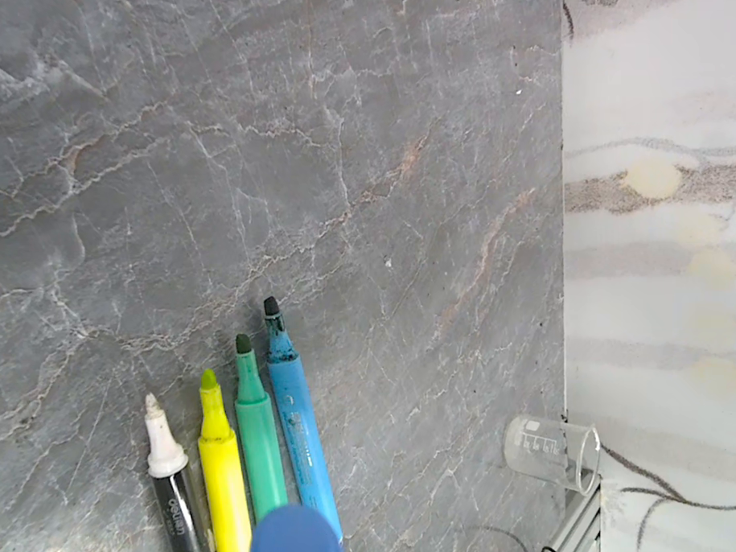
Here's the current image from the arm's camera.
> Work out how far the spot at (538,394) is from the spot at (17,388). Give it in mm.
436 mm
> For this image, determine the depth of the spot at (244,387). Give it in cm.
21.0 cm
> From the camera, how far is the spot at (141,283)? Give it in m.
0.183 m
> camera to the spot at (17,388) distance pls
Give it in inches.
5.9 in
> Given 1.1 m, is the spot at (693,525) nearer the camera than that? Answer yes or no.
yes
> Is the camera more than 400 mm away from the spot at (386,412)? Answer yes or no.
no
